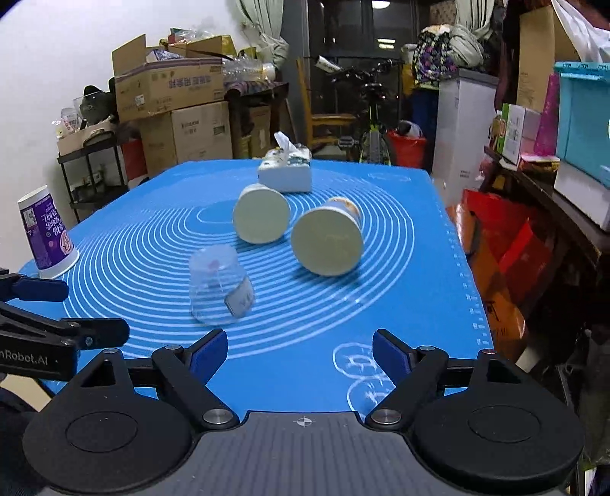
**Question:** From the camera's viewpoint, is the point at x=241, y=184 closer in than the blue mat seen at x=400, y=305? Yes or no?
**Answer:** no

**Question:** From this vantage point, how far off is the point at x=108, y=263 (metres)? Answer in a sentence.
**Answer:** From where the picture was taken, the point at x=108, y=263 is about 0.324m away.

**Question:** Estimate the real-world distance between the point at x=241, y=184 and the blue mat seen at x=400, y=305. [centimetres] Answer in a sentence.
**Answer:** The vector from the point at x=241, y=184 to the blue mat seen at x=400, y=305 has a length of 41.6cm.

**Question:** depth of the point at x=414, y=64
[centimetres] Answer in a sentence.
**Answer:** Looking through the camera, the point at x=414, y=64 is about 158.5cm away.

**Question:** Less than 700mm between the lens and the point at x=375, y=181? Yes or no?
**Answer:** yes

